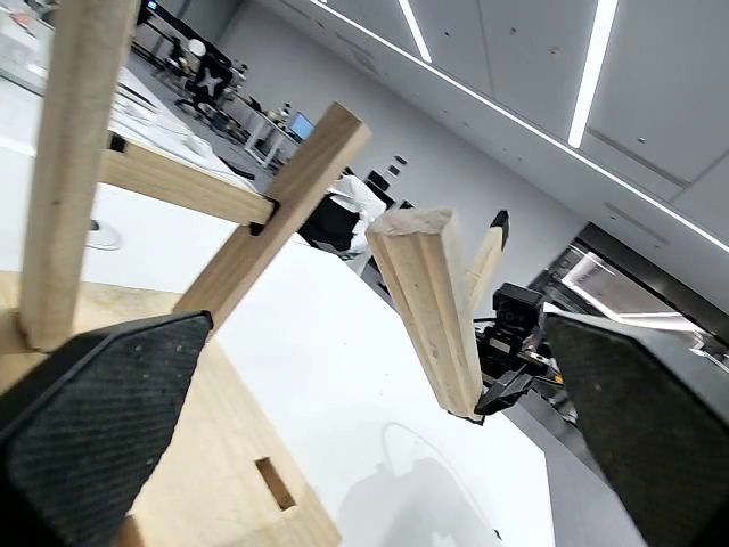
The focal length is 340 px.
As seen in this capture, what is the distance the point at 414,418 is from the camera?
46.1 centimetres

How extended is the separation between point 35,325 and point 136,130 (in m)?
0.70

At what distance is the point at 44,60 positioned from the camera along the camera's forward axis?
546 mm

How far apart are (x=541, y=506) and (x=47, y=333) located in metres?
0.59

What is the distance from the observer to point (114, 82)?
0.14 m

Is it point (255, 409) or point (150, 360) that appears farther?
point (255, 409)

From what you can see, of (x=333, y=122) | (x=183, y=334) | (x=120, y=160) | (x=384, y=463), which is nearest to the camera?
(x=183, y=334)

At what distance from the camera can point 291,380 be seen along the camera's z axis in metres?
0.35

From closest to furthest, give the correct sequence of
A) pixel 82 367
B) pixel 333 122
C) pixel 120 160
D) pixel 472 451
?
pixel 82 367 < pixel 120 160 < pixel 333 122 < pixel 472 451

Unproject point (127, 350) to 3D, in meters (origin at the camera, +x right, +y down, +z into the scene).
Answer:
(-0.041, 0.009, 0.058)

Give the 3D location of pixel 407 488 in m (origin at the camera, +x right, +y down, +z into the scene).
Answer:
(0.034, 0.185, 0.335)

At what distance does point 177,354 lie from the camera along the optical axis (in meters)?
0.07

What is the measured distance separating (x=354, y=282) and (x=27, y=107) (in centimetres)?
61.7

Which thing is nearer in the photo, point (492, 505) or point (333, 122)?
point (333, 122)

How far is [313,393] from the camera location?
0.36m

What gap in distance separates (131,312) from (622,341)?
0.924 feet

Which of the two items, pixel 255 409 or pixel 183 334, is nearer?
pixel 183 334

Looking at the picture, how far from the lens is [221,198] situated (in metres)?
0.22

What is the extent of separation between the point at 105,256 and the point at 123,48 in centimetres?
24.6

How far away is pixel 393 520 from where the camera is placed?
28.9 centimetres

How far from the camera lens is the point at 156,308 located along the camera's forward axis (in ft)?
0.87

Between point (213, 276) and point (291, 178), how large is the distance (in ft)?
0.30

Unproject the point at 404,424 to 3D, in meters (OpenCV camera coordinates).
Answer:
(0.042, 0.159, 0.433)
